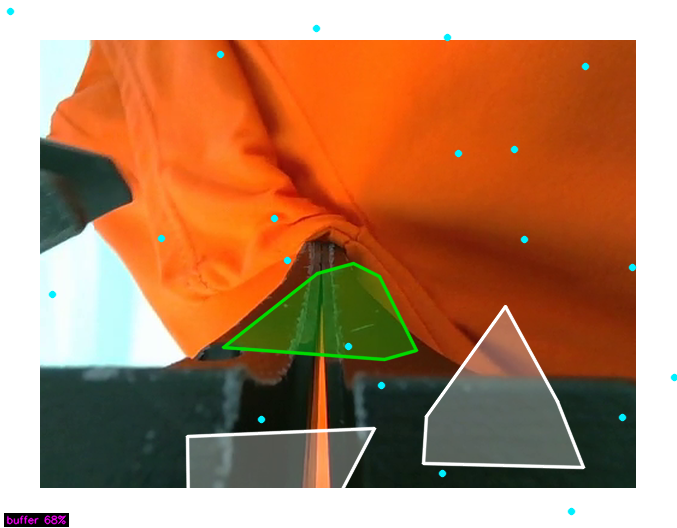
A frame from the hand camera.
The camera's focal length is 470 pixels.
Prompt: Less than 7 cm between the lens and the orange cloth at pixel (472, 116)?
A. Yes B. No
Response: B

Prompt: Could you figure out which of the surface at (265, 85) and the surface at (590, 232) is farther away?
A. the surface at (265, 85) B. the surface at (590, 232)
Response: A

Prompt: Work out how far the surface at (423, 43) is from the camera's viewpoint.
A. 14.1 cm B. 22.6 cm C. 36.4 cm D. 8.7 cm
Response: A

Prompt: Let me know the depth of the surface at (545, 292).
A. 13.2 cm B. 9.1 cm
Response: A

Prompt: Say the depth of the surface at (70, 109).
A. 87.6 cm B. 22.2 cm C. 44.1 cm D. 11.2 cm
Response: B

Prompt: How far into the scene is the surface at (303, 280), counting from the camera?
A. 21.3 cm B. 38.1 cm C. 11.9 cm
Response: C

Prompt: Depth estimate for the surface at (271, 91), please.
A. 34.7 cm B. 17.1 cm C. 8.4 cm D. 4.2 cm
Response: B

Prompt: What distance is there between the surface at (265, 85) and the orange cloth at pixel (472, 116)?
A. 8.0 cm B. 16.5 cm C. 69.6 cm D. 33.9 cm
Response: A

